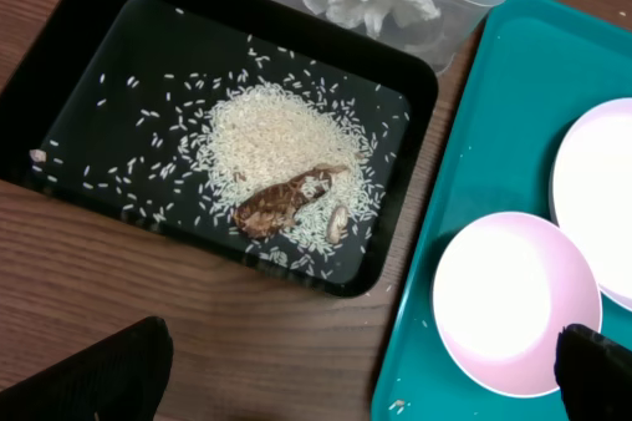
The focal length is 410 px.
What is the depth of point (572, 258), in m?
0.29
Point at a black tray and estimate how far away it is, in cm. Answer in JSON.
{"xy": [147, 26], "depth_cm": 31.7}
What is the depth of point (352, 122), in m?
0.33
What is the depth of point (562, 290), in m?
0.29
